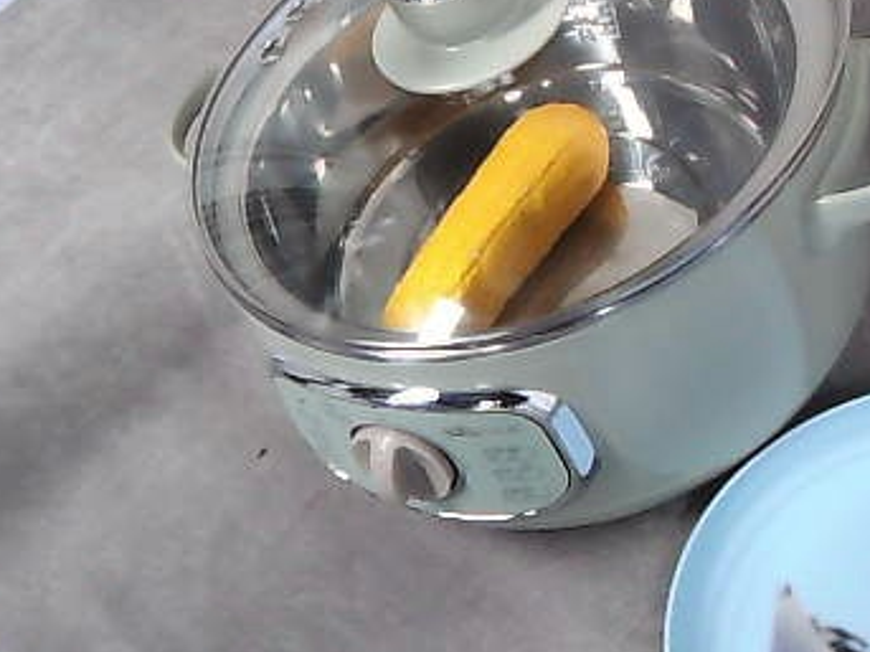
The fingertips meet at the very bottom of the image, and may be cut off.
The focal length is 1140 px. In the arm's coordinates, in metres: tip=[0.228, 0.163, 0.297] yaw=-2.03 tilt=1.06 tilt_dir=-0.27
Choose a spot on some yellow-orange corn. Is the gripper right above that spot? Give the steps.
Yellow-orange corn: pixel (498, 216)
Going straight down, the gripper lands: below the image
Gap right in the image ≈ -0.013 m
Gap up in the image ≈ 0.272 m
Image right, in the arm's axes = (cos(yaw), sin(yaw)) = (cos(-2.03), sin(-2.03)) = (-0.443, -0.896)
Image up, in the arm's axes = (-sin(yaw), cos(yaw)) = (0.896, -0.443)
Move = gap right × image right + gap up × image up = -0.013 × (-0.443, -0.896) + 0.272 × (0.896, -0.443) = (0.249, -0.109) m
Target = tip + move = (0.228, 0.163) + (0.249, -0.109) = (0.477, 0.054) m
Length of the move = √(0.249² + (-0.109)²) = 0.272 m
Lined up (within 0.02 m)? 0.272 ≥ 0.02, so no
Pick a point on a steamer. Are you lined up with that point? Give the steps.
Steamer: pixel (746, 364)
Going straight down, the gripper lands: below the image
Gap right in the image ≈ 0.064 m
Gap up in the image ≈ 0.187 m
Image right, in the arm's axes = (cos(yaw), sin(yaw)) = (cos(-2.03), sin(-2.03)) = (-0.443, -0.896)
Image up, in the arm's axes = (-sin(yaw), cos(yaw)) = (0.896, -0.443)
Move = gap right × image right + gap up × image up = 0.064 × (-0.443, -0.896) + 0.187 × (0.896, -0.443) = (0.139, -0.140) m
Target = tip + move = (0.228, 0.163) + (0.139, -0.140) = (0.367, 0.023) m
Length of the move = √(0.139² + (-0.140)²) = 0.197 m
Lined up (within 0.02 m)? 0.197 ≥ 0.02, so no
